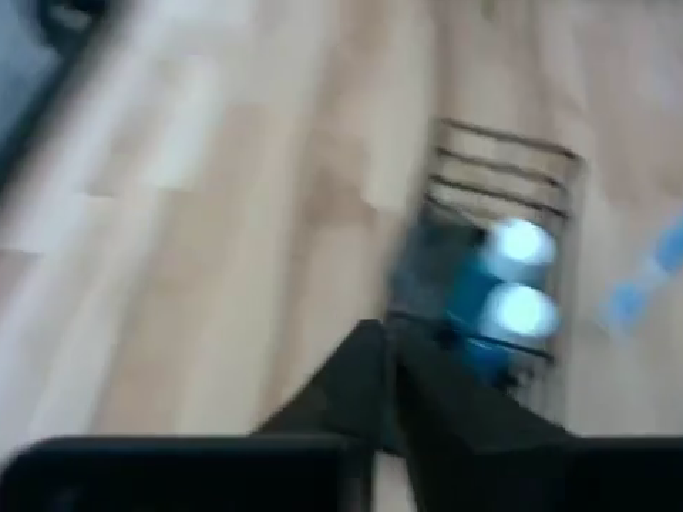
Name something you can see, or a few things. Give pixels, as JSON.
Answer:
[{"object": "caddy", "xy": [500, 214]}]

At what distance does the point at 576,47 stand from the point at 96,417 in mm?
449

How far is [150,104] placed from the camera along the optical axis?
35.3 centimetres

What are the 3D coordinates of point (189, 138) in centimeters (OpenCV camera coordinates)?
(-11.1, -8.6, 33.8)

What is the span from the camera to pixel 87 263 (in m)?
0.286

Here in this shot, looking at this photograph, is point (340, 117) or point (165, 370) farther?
point (340, 117)

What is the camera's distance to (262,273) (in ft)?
0.946

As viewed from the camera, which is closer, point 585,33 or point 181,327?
point 181,327

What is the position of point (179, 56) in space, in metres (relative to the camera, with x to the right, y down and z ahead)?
(-0.133, -0.165, 0.381)

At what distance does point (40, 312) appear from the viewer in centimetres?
27.0

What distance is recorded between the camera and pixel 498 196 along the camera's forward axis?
322mm

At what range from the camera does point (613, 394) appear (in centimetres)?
26.3

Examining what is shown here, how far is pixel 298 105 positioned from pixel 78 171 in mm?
164

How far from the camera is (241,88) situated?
0.365 meters

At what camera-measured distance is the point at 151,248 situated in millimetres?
294

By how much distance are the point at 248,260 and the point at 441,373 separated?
0.228 m

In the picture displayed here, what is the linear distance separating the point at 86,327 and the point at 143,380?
0.049 m
